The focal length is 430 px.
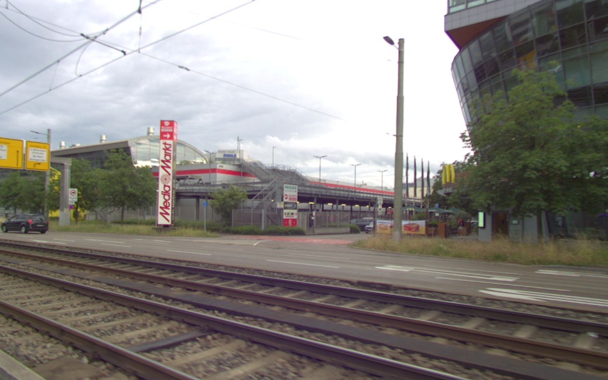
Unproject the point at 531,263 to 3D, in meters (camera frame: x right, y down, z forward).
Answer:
(8.22, 2.61, 16.07)

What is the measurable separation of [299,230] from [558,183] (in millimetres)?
26453

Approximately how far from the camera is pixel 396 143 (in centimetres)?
2428

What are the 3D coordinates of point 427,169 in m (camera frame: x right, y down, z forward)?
(13.98, -2.24, 49.90)

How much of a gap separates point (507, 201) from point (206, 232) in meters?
24.6

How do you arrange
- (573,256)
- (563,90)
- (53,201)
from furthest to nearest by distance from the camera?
1. (53,201)
2. (563,90)
3. (573,256)

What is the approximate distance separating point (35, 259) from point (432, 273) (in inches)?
477

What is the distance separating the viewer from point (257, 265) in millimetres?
12704

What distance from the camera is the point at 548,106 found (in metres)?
19.9

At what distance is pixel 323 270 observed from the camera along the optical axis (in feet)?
39.9

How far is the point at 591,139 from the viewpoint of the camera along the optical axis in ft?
57.5

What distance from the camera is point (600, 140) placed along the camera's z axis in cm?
1753

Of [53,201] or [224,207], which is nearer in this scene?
[224,207]

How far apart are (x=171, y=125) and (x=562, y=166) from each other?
3040 centimetres

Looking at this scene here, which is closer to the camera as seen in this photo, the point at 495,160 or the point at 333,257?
the point at 333,257

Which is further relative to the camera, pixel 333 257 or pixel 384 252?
pixel 384 252

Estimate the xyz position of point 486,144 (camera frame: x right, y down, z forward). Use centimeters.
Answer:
(850, -203, 2073)

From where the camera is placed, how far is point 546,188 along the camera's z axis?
57.1ft

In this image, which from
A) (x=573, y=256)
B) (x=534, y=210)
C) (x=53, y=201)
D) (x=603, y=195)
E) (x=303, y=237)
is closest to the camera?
(x=573, y=256)

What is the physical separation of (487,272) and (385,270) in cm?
320

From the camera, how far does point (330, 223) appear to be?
47.3m

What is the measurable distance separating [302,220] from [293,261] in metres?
29.0

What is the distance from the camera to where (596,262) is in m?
15.1
